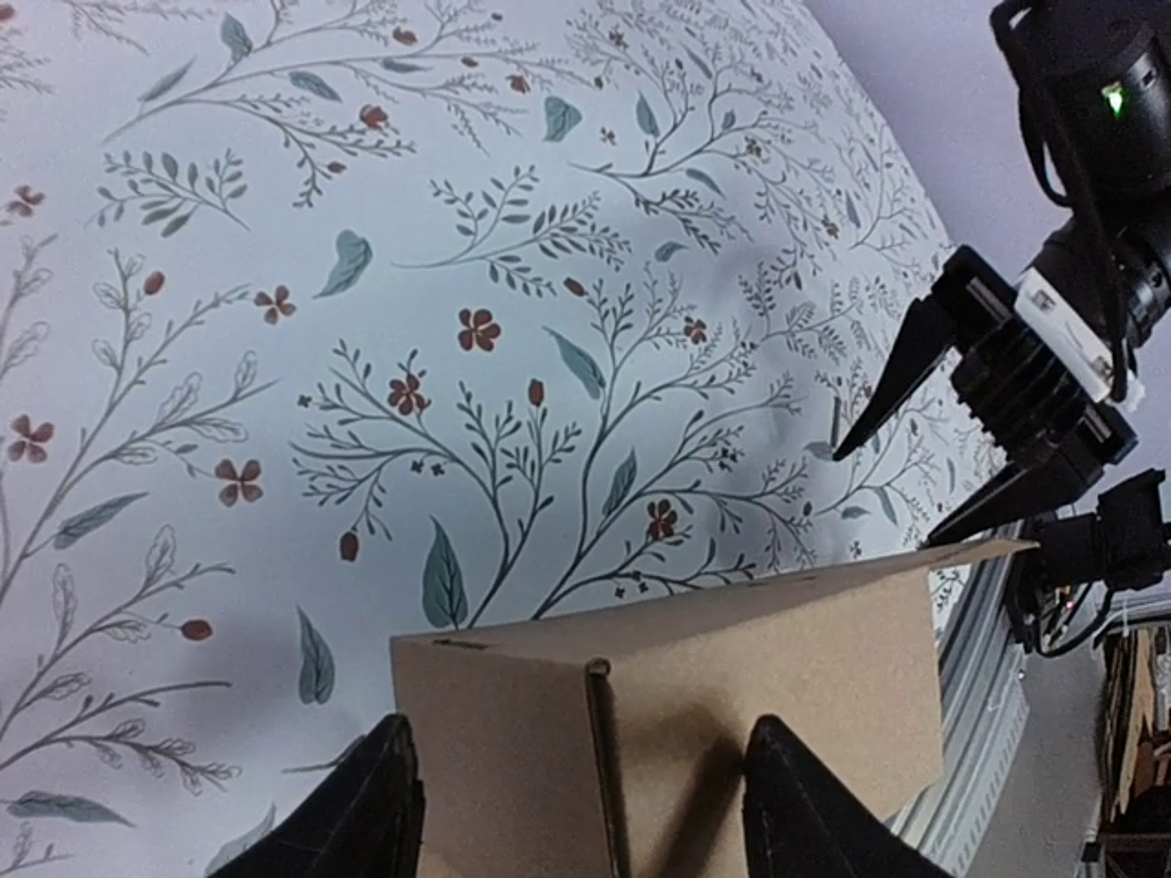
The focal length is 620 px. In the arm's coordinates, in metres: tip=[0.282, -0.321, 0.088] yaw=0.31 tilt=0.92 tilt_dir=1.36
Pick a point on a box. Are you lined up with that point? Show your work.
Box: pixel (579, 739)
Spot straight below the gripper: (582, 751)
Error right in the picture ≈ -0.006 m
Error up in the picture ≈ 0.003 m
Picture right, in the arm's axes = (cos(yaw), sin(yaw)) = (cos(0.31), sin(0.31)) = (0.952, 0.305)
Picture up, in the arm's axes = (-sin(yaw), cos(yaw)) = (-0.305, 0.952)
Move = error right × picture right + error up × picture up = -0.006 × (0.952, 0.305) + 0.003 × (-0.305, 0.952) = (-0.007, 0.001) m
Goal = tip + move = (0.282, -0.321) + (-0.007, 0.001) = (0.275, -0.320) m
Distance to move = √((-0.007)² + 0.001²) = 0.007 m
Lined up (within 0.02 m)? 0.007 < 0.02, so yes
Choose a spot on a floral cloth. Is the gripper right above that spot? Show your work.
Floral cloth: pixel (421, 315)
Spot straight below the gripper: (582, 751)
Error right in the picture ≈ -0.006 m
Error up in the picture ≈ 0.118 m
Picture right, in the arm's axes = (cos(yaw), sin(yaw)) = (cos(0.31), sin(0.31)) = (0.952, 0.305)
Picture up, in the arm's axes = (-sin(yaw), cos(yaw)) = (-0.305, 0.952)
Move = error right × picture right + error up × picture up = -0.006 × (0.952, 0.305) + 0.118 × (-0.305, 0.952) = (-0.042, 0.111) m
Goal = tip + move = (0.282, -0.321) + (-0.042, 0.111) = (0.240, -0.210) m
Distance to move = √((-0.042)² + 0.111²) = 0.119 m
Lined up (within 0.02 m)? 0.119 ≥ 0.02, so no
